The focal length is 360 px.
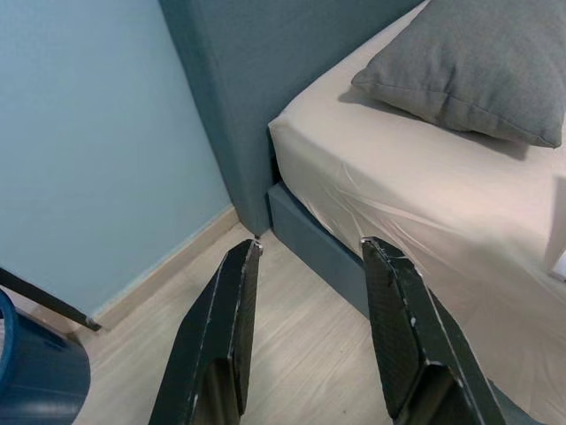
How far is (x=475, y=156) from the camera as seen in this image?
0.492 meters

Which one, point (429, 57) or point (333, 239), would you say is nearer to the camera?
point (429, 57)

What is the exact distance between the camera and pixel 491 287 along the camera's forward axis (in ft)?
1.395

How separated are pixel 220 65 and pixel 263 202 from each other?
0.369 metres

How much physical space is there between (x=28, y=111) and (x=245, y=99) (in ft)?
0.977

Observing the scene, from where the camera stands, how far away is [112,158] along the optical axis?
1.977ft

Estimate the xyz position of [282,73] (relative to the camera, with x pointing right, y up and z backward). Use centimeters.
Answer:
(-0.3, 23.2, -60.1)

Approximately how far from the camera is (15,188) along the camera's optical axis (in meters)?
0.523

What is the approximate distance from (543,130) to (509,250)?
0.153 metres

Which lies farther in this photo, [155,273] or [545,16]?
[155,273]

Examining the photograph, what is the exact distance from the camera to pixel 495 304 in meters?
0.432

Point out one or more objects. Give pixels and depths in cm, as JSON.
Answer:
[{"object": "pale wood floor", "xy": [293, 355], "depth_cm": 78.9}]

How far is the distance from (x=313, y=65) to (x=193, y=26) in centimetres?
25.5

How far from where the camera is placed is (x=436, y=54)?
49.1 cm

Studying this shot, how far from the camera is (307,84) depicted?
0.664 meters

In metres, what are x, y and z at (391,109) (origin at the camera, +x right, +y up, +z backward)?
(0.171, 0.166, -0.577)

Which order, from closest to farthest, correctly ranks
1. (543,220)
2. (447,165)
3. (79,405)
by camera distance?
(543,220) → (447,165) → (79,405)

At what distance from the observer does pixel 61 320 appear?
799 mm
